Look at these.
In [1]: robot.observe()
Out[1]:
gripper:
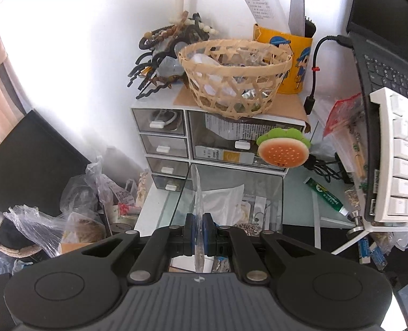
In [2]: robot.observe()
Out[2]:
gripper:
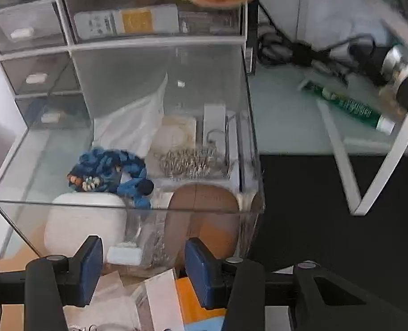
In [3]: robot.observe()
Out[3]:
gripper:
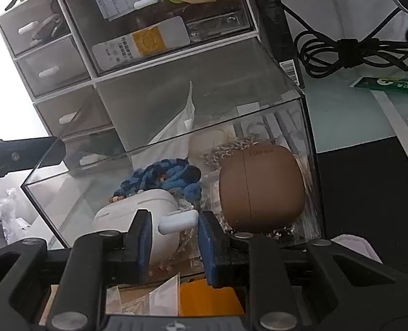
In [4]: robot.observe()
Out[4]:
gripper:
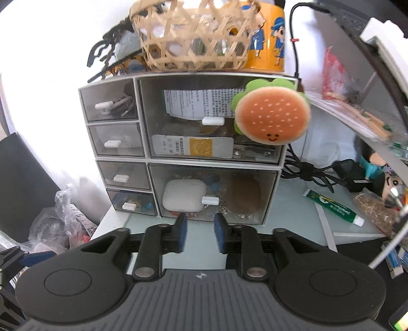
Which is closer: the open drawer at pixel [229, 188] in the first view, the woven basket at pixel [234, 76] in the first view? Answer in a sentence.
When the open drawer at pixel [229, 188] in the first view and the woven basket at pixel [234, 76] in the first view are compared by distance to the camera, the closer is the woven basket.
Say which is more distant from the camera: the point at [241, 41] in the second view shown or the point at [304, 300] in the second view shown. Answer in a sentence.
Depth comparison of the point at [241, 41] in the second view shown and the point at [304, 300] in the second view shown: the farther is the point at [241, 41] in the second view shown.
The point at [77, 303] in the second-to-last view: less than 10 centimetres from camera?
yes
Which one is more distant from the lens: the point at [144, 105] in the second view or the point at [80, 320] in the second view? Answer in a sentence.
Of the point at [144, 105] in the second view and the point at [80, 320] in the second view, the camera is farther from the point at [144, 105] in the second view.
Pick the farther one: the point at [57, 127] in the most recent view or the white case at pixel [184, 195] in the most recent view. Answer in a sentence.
Depth comparison of the point at [57, 127] in the most recent view and the white case at pixel [184, 195] in the most recent view: the farther is the point at [57, 127] in the most recent view.
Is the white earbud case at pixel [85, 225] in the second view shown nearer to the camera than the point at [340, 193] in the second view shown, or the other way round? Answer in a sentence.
From the camera's viewpoint, the closer of the point at [340, 193] in the second view shown and the white earbud case at pixel [85, 225] in the second view shown is the white earbud case at pixel [85, 225] in the second view shown.
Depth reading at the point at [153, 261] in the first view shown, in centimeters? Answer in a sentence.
The point at [153, 261] in the first view shown is at a depth of 6.2 centimetres.
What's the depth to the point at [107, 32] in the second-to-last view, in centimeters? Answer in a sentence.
The point at [107, 32] in the second-to-last view lies at roughly 27.1 centimetres from the camera.
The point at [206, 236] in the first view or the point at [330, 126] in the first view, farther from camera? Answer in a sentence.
Of the point at [206, 236] in the first view and the point at [330, 126] in the first view, the one farther from the camera is the point at [330, 126] in the first view.
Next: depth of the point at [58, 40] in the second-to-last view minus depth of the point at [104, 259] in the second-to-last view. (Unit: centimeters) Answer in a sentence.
The depth of the point at [58, 40] in the second-to-last view minus the depth of the point at [104, 259] in the second-to-last view comes out to 19.2 centimetres.
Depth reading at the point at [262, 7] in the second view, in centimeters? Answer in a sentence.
Seen from the camera, the point at [262, 7] in the second view lies at a depth of 33.6 centimetres.
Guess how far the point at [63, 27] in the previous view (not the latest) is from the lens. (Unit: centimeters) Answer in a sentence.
The depth at the point at [63, 27] in the previous view (not the latest) is 27.0 centimetres.
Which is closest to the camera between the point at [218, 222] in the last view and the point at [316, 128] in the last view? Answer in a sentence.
In the depth comparison of the point at [218, 222] in the last view and the point at [316, 128] in the last view, the closer one is the point at [218, 222] in the last view.
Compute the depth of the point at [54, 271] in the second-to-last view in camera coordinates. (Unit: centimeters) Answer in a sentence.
The distance from the camera to the point at [54, 271] in the second-to-last view is 8.2 centimetres.
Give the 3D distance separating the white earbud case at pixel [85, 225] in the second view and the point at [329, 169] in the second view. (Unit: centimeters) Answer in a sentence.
Measured in 3D, the distance from the white earbud case at pixel [85, 225] in the second view to the point at [329, 169] in the second view is 21.2 centimetres.
